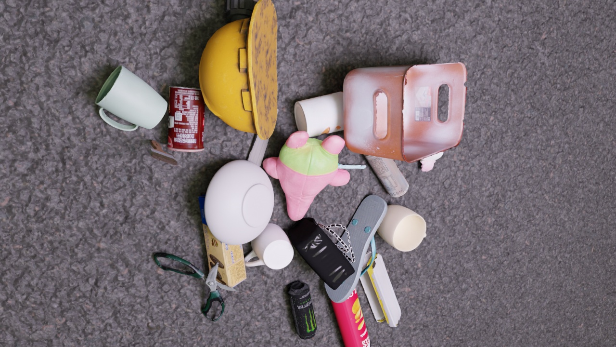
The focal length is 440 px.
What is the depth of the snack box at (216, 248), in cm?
94.0
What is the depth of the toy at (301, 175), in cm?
94.8
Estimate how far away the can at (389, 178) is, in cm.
104.8
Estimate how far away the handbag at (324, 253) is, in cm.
99.6
